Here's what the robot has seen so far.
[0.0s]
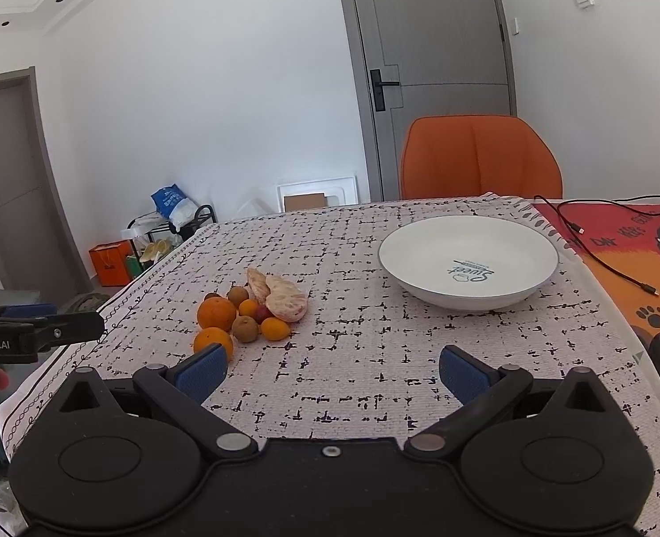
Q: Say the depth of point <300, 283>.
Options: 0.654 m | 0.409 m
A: 0.409 m
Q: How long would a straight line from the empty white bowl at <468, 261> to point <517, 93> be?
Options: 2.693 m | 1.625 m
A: 1.625 m
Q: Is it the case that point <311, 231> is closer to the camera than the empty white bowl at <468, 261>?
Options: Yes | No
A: No
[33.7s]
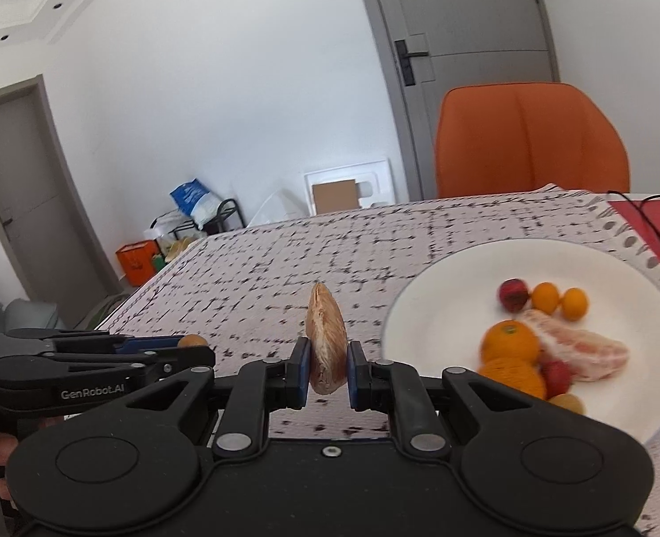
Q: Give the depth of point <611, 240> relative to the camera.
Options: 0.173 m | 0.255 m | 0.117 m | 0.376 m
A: 0.255 m
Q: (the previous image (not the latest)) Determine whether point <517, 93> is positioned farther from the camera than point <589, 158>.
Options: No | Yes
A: Yes
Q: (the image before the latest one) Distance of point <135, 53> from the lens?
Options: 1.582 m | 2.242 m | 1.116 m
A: 1.582 m
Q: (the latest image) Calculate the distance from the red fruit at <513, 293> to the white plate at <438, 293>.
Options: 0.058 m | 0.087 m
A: 0.058 m
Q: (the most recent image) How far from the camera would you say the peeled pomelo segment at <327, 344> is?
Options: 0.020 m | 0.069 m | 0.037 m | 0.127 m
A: 0.127 m
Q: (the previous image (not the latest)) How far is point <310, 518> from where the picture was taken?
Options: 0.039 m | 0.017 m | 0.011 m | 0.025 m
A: 0.039 m
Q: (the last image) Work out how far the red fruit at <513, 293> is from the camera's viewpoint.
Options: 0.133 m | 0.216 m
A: 0.216 m
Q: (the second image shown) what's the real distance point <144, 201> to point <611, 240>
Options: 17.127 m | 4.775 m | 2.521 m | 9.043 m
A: 2.521 m
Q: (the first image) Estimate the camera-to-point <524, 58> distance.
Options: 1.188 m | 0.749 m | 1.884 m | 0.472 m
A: 1.188 m
